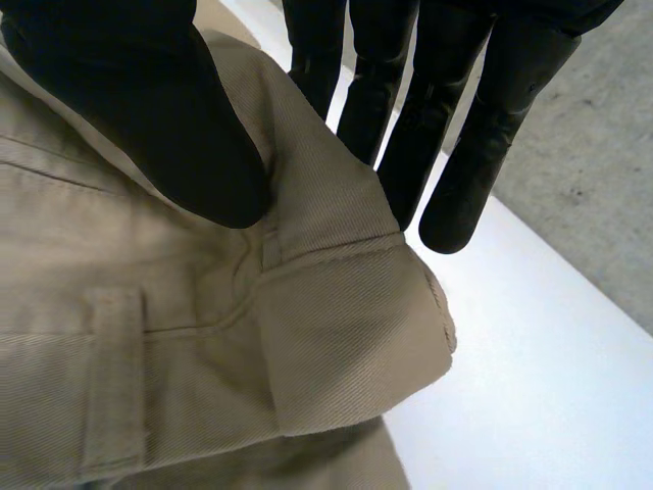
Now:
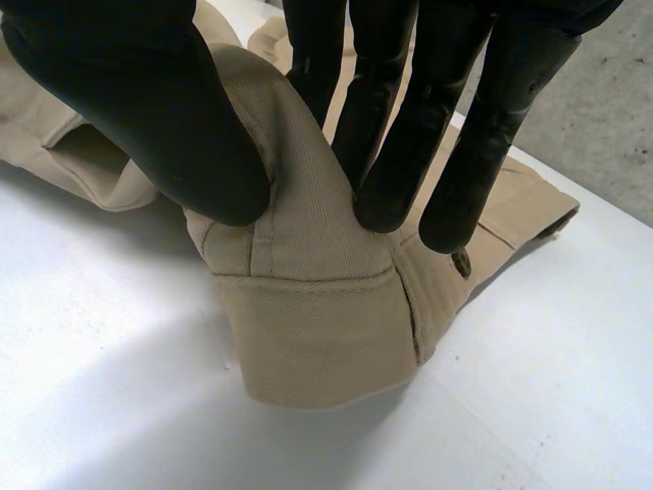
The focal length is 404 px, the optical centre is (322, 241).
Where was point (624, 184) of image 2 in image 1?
[557, 222]
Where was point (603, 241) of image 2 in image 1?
[525, 280]
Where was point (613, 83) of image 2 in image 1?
[561, 120]
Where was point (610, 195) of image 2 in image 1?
[543, 231]
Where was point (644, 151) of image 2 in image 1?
[579, 193]
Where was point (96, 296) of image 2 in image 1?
out of view
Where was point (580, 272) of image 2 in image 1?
[492, 315]
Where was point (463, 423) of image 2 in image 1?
out of view
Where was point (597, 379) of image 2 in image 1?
[480, 449]
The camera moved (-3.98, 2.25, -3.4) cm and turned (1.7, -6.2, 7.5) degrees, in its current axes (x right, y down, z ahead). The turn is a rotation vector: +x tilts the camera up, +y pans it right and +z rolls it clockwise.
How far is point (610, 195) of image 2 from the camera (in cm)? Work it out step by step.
Match in image 1: (543, 231)
Lens distortion: small
Without the rotation = (543, 231) rotated by (-1.7, 6.2, -7.5) degrees = (600, 209)
Disparity in y = 209 - 195 = 14 px
Pixels from centre = 209 - 241 = -32 px
Depth = (focal length · move down - pixels from centre · move ahead) / disparity = (404 · 2.25 - (-32) · (-3.4)) / 14 = (909 - 108.8) / 14 = 800.2 / 14 = 57.2 cm
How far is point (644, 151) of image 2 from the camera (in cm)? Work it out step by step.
Match in image 1: (579, 193)
Lens distortion: small
Without the rotation = (579, 193) rotated by (-1.7, 6.2, -7.5) degrees = (635, 163)
Disparity in y = 163 - 151 = 12 px
Pixels from centre = 163 - 241 = -78 px
Depth = (focal length · move down - pixels from centre · move ahead) / disparity = (404 · 2.25 - (-78) · (-3.4)) / 12 = (909 - 265.2) / 12 = 643.8 / 12 = 53.6 cm
